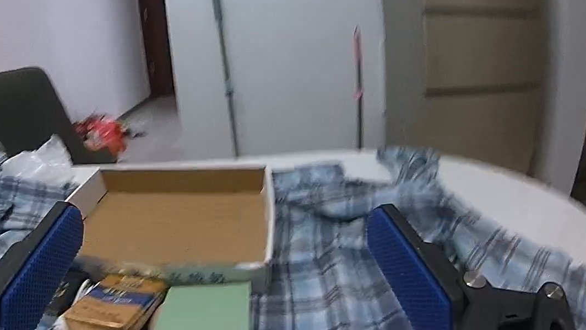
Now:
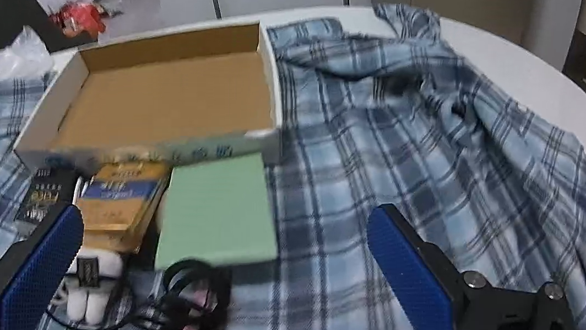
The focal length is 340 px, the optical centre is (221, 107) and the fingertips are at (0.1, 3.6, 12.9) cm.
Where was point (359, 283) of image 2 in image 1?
out of view
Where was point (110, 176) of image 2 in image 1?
[114, 284]
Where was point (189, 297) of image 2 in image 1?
out of view
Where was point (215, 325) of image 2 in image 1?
out of view
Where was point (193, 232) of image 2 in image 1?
out of view
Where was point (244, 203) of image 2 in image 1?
[228, 322]
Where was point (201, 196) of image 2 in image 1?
[192, 312]
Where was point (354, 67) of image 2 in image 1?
[347, 211]
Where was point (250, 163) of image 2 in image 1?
[239, 290]
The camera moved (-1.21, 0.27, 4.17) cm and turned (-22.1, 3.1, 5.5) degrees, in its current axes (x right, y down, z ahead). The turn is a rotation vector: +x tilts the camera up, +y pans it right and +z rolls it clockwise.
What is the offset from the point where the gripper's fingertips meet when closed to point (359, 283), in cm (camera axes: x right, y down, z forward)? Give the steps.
Same point in image 1: out of view, so can't triangulate
Depth ≈ 17.5 cm
Right of the camera ≈ 8.4 cm
Down from the camera ≈ 10.8 cm
Offset = (right, down, depth) − fingertips = (8.4, 10.8, 17.5) − (0.1, 3.6, 12.9) = (8.3, 7.2, 4.6) cm
Between the fingers? no
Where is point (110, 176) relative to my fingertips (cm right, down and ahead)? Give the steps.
Same point in image 1: (114, 284)
Lens distortion: too large to triangulate
Depth ≈ 25.1 cm
Right of the camera ≈ -8.6 cm
Down from the camera ≈ 5.4 cm
Offset = (right, down, depth) − fingertips = (-8.6, 5.4, 25.1) − (0.1, 3.6, 12.9) = (-8.7, 1.8, 12.2) cm
Between the fingers? no
